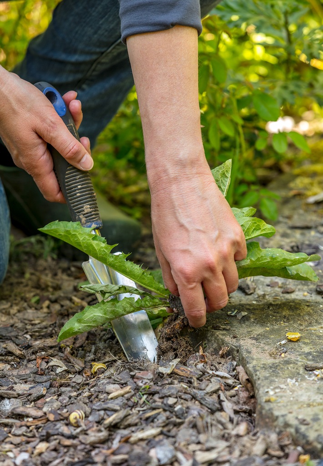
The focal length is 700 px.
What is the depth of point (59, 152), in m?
0.668
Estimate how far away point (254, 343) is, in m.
0.622
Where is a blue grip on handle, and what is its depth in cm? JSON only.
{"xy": [55, 100], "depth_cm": 67.9}
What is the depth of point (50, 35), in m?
0.863
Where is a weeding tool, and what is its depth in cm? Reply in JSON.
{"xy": [91, 219], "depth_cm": 68.0}
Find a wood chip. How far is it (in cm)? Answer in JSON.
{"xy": [28, 412], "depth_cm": 58.6}
